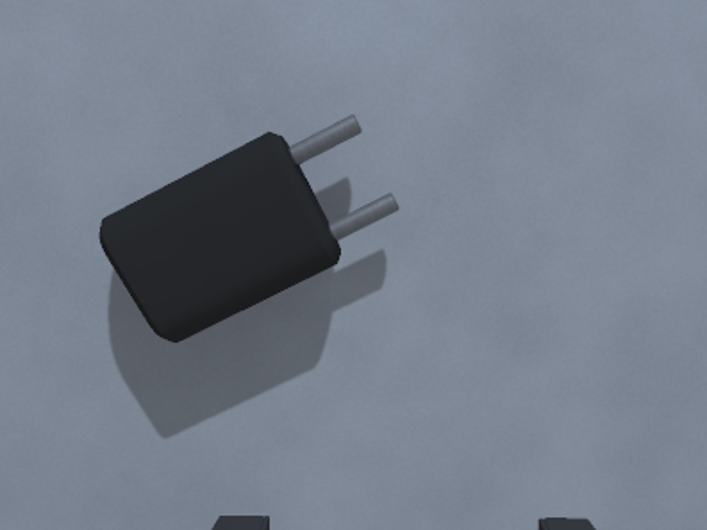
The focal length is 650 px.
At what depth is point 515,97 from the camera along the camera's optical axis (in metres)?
0.153

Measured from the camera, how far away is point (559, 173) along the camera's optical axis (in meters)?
0.156

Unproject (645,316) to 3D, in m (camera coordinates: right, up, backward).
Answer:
(0.074, -0.013, -0.162)

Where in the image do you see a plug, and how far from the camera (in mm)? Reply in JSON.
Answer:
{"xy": [231, 234], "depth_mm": 144}

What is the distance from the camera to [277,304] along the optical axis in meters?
0.163

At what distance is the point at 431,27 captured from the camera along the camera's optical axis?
15.1 cm

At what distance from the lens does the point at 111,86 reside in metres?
0.154

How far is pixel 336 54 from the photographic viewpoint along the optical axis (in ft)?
0.499

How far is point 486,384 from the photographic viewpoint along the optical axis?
0.545 feet

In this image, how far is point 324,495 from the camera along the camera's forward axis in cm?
17.3
